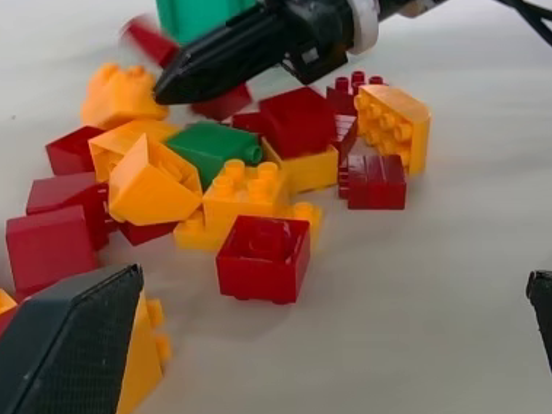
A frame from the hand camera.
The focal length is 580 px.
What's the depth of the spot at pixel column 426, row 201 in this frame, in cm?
roughly 27.9 cm
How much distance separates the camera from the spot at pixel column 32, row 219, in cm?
roughly 22.4 cm
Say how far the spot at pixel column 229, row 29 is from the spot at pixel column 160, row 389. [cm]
roughly 18.0 cm
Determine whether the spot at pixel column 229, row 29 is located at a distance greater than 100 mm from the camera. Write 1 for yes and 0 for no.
1
